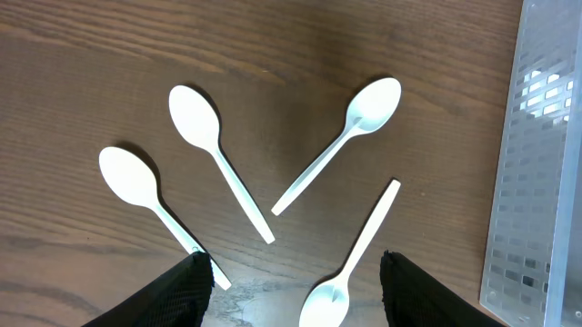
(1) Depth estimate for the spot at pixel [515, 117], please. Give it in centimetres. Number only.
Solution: 27.7
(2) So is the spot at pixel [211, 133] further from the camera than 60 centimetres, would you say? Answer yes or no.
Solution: No
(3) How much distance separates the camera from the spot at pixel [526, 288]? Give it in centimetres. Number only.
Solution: 22.0
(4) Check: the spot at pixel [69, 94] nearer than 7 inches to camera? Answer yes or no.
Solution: No
